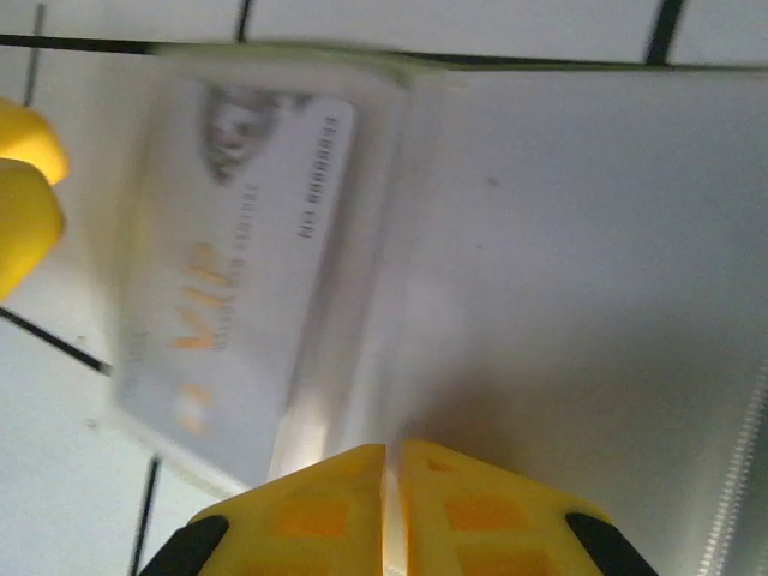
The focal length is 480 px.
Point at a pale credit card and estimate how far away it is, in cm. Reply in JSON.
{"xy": [246, 165], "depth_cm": 10.9}
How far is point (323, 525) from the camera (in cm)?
6.9
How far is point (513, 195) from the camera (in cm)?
8.8
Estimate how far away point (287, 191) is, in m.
0.104
